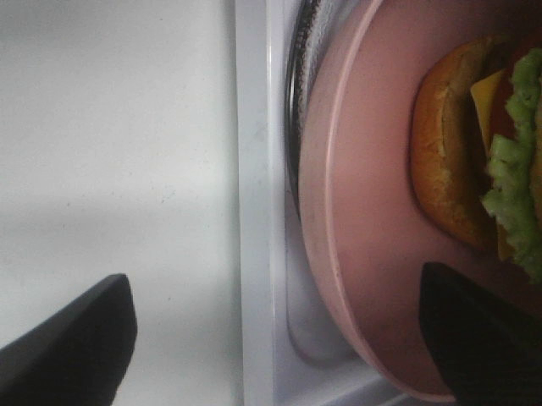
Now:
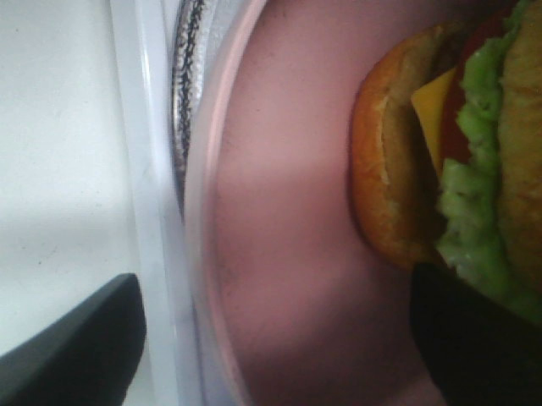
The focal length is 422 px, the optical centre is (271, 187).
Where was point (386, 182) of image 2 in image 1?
[442, 154]
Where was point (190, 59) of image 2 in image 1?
[303, 48]
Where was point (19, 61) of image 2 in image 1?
[161, 43]
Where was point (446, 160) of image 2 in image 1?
[495, 135]
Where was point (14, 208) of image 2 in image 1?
[150, 157]
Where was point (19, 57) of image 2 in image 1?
[162, 39]
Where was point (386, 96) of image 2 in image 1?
[447, 88]
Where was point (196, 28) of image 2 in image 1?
[309, 25]
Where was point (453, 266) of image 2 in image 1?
[493, 216]
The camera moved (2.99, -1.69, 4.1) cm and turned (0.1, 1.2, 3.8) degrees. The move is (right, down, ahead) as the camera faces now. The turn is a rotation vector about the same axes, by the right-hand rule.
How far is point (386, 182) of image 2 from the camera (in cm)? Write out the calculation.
In image 1: (442, 154)
Lens distortion: small
Corrected for the turn = (442, 154) rotated by (-0.1, -1.2, -3.8) degrees = (429, 144)
Parallax in x = 429 − 386 = 43 px
Pixels from centre = 429 − 271 = 158 px
Depth = (focal length × move right − pixels from centre × move ahead) ÷ parallax = (422 × 2.99 − 158 × 4.1) ÷ 43 = (1261.78 − 647.8) ÷ 43 = 613.98 ÷ 43 = 14.3 cm
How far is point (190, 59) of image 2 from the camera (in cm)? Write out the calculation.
In image 1: (303, 48)
Lens distortion: small
Corrected for the turn = (303, 48) rotated by (-0.1, -1.2, -3.8) degrees = (285, 47)
Parallax in x = 285 − 190 = 95 px
Pixels from centre = 285 − 271 = 14 px
Depth = (focal length × move right − pixels from centre × move ahead) ÷ parallax = (422 × 2.99 − 14 × 4.1) ÷ 95 = (1261.78 − 57.4) ÷ 95 = 1204.38 ÷ 95 = 12.7 cm
